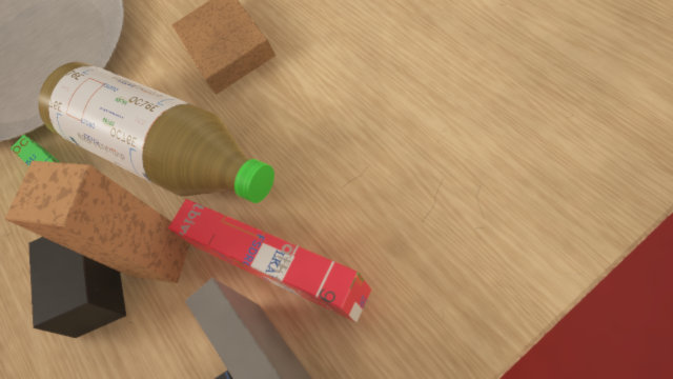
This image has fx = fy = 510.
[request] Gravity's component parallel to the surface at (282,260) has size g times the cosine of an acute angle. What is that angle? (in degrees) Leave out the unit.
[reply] 90
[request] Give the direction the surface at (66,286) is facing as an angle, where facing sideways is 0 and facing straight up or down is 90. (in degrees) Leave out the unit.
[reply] 90
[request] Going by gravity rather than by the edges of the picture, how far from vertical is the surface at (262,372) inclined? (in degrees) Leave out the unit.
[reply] 90
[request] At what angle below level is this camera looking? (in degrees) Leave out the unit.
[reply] 61
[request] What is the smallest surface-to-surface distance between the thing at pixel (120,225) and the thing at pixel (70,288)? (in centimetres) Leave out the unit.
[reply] 0.8
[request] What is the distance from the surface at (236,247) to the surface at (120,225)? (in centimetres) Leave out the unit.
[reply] 7.5
